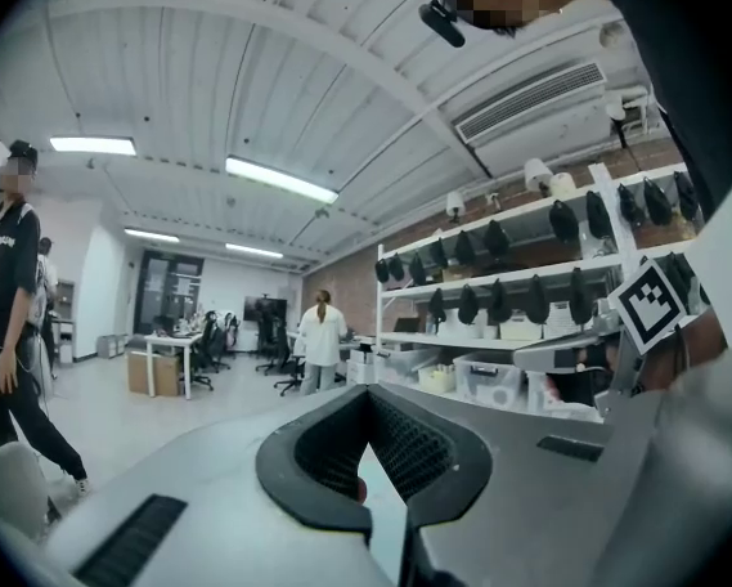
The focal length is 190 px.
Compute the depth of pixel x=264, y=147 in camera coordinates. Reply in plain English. Pixel x=264, y=147 sits 160.7 centimetres from the camera.
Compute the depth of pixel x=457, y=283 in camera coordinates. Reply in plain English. Pixel x=457, y=283 sits 133.6 centimetres from the camera.
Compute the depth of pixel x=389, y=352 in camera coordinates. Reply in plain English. Pixel x=389, y=352 sits 163.3 centimetres from the camera.
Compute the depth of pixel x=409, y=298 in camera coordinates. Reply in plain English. Pixel x=409, y=298 sits 202.8 centimetres from the camera.
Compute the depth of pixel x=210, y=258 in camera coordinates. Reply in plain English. Pixel x=210, y=258 sits 416.8 centimetres from the camera.
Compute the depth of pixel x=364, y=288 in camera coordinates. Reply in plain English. Pixel x=364, y=288 sits 333.7 centimetres from the camera.
